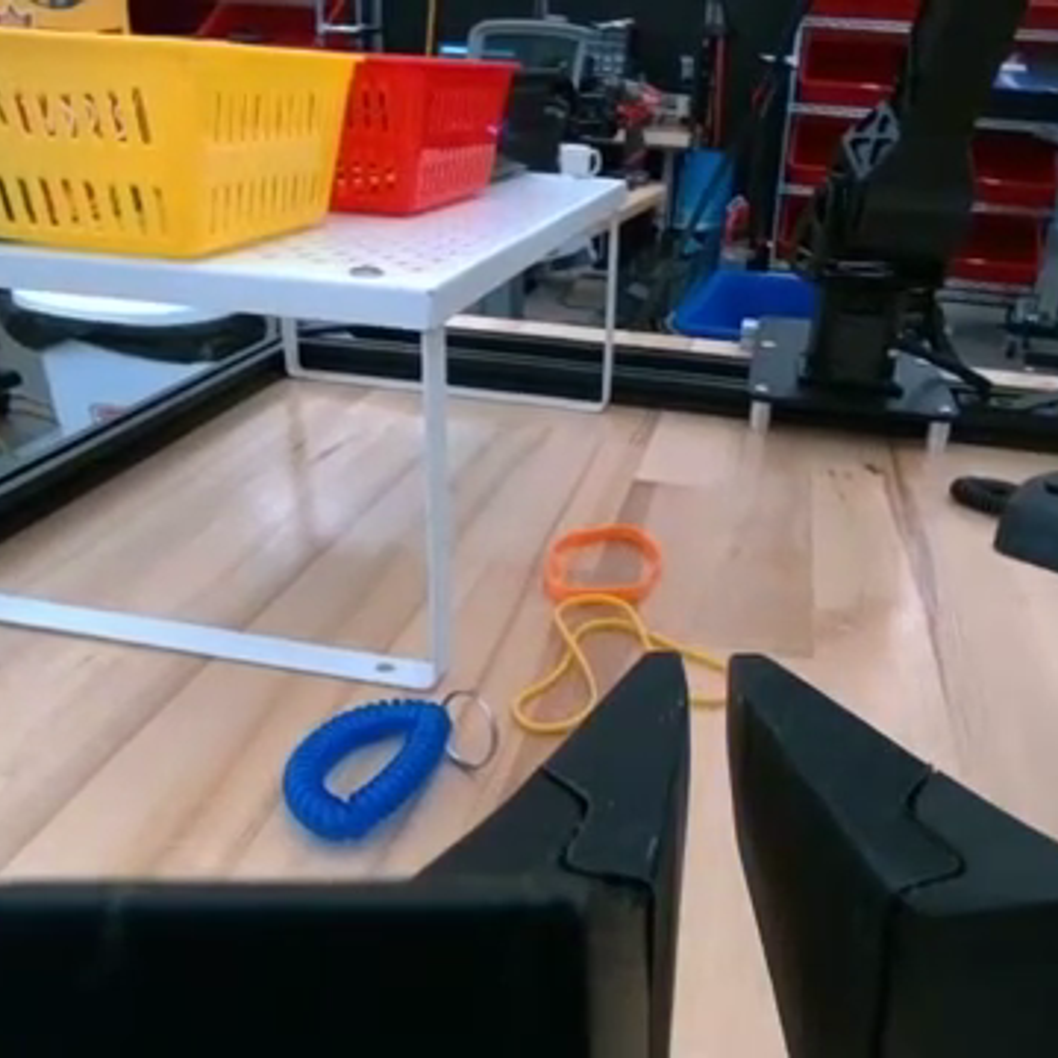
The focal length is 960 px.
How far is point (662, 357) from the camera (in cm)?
63.8
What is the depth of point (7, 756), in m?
0.282
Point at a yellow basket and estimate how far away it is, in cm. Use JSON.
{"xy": [80, 142], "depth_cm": 25.2}
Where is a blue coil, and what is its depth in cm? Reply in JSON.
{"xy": [342, 818], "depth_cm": 25.6}
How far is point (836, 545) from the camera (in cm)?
44.4
